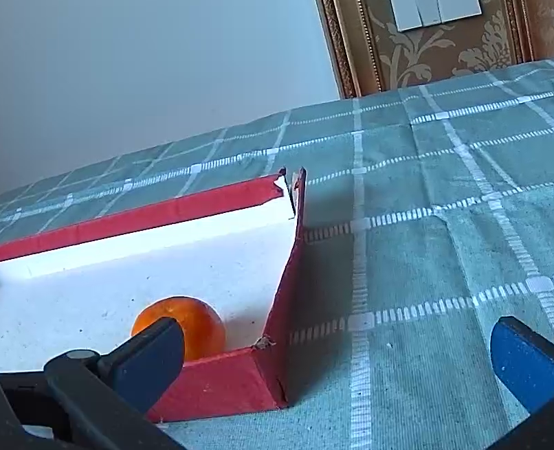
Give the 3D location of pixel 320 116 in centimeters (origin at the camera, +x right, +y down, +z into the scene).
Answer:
(5.4, -13.8, 64.4)

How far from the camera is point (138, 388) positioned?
0.11 m

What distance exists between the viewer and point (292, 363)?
23.2 centimetres

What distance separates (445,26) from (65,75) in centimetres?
72.2

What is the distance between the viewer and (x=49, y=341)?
0.31 metres

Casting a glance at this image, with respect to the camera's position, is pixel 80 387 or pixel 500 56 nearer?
pixel 80 387

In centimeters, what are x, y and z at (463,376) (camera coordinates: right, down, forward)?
(7.3, 6.2, 19.1)

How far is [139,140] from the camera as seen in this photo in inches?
37.44

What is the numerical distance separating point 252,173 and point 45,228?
0.26 m

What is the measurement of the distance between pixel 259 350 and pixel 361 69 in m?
0.77

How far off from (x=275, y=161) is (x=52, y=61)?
0.61 metres

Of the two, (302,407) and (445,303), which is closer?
(302,407)

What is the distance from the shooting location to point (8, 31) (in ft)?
2.79

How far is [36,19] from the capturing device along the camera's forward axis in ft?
2.79

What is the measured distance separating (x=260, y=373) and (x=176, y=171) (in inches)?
16.84

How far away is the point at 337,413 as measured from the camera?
0.20 metres

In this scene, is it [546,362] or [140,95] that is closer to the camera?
[546,362]

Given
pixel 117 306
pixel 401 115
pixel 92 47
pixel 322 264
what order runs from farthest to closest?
pixel 92 47, pixel 401 115, pixel 117 306, pixel 322 264

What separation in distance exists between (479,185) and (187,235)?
215 mm

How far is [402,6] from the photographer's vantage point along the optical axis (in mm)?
845

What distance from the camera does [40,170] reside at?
953 millimetres

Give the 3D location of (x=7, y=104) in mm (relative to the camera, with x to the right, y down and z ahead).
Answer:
(-541, -228, 901)

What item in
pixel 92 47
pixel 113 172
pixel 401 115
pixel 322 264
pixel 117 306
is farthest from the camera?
pixel 92 47
